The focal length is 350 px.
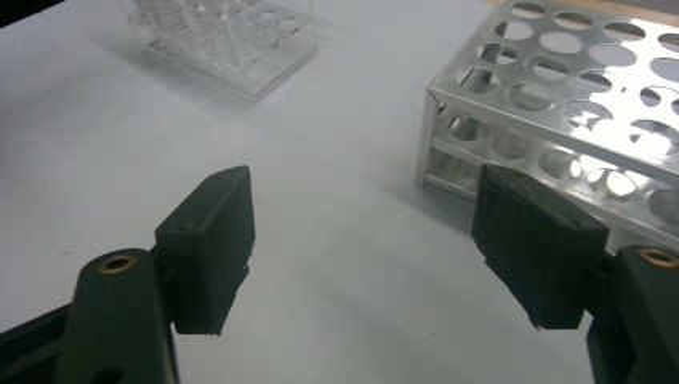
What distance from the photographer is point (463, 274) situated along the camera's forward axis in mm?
181

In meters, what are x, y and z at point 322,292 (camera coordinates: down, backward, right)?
(0.052, -0.181, -0.009)

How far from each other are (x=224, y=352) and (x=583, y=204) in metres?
0.177

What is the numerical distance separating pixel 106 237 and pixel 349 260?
0.487 ft

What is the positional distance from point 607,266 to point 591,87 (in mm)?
113

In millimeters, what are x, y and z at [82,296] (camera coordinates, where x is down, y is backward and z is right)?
(18, -59, -44)

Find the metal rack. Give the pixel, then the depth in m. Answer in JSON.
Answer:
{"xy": [578, 104], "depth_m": 0.144}

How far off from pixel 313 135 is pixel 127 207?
13.1 cm

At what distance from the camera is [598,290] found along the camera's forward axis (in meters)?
0.069

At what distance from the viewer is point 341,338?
166 millimetres

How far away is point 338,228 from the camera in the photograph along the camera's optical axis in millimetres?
203

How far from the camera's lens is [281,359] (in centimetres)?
16.3

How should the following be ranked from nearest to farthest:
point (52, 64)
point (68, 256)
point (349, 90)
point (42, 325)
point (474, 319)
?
point (42, 325) < point (474, 319) < point (68, 256) < point (349, 90) < point (52, 64)

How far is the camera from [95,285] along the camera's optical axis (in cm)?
6.2

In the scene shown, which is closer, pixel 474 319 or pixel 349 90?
pixel 474 319

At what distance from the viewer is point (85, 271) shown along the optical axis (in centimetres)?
6.6

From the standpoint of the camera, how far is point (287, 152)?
0.240 metres

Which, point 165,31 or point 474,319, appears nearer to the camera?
point 474,319
